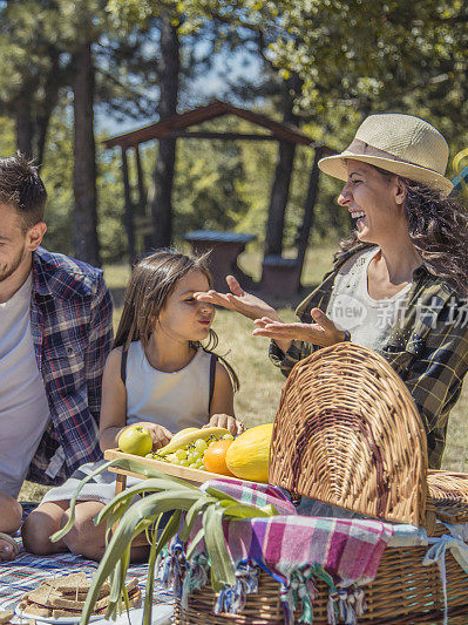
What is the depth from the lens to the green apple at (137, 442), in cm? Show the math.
Edge pixels: (117, 440), (152, 440)
Physical size across the view ≈ 12.7 cm
Size in pixels = 152 - 117 = 35 px
Focal length ≈ 860 px
Distance = focal length × physical size / size in pixels = 860 × 12.7 / 35 = 312.1 cm
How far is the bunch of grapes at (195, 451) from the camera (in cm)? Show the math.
Edge pixels: (156, 460), (233, 437)
Physical size across the view ≈ 27.9 cm
Size in pixels = √((233 - 156)² + (460 - 437)²) = 80 px
Distance = focal length × physical size / size in pixels = 860 × 27.9 / 80 = 299.9 cm
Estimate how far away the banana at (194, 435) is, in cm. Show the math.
Edge pixels: (155, 453), (226, 428)
Physical size across the view ≈ 26.7 cm
Size in pixels = √((226 - 155)² + (453 - 428)²) = 75 px
Distance = focal length × physical size / size in pixels = 860 × 26.7 / 75 = 306.2 cm
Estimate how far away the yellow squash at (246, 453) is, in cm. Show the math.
Edge pixels: (261, 424), (261, 482)
Physical size across the view ≈ 18.5 cm
Size in pixels = 482 - 424 = 58 px
Distance = focal length × physical size / size in pixels = 860 × 18.5 / 58 = 274.3 cm
